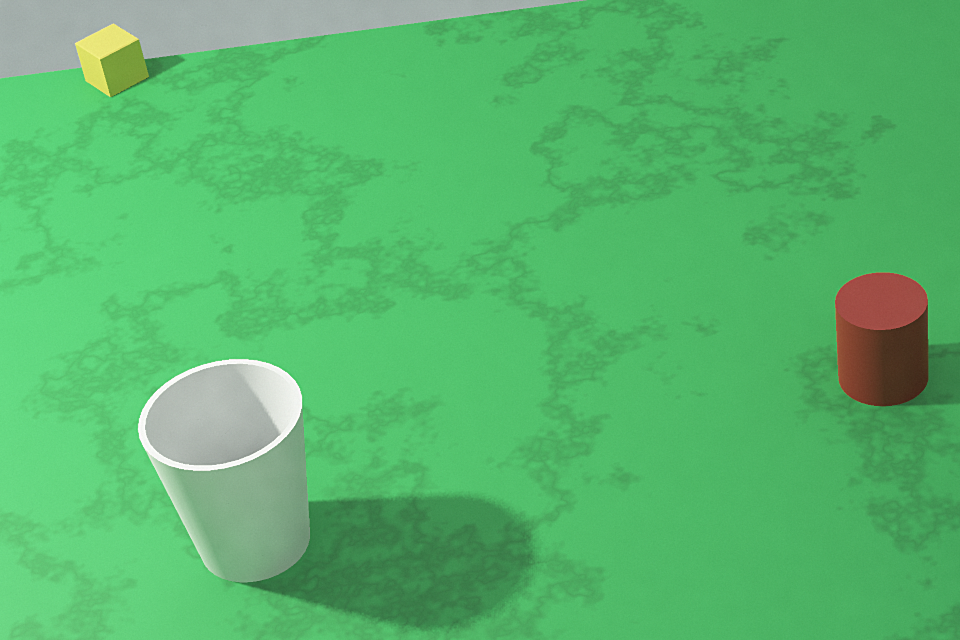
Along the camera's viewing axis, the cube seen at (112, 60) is 1345 mm out.
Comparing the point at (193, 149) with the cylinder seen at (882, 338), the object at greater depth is the point at (193, 149).
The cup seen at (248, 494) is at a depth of 977 mm.
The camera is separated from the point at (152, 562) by 1039 mm.
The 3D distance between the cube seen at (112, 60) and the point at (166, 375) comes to 279 mm.
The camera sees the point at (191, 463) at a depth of 1029 mm.
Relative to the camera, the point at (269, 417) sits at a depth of 1026 mm.
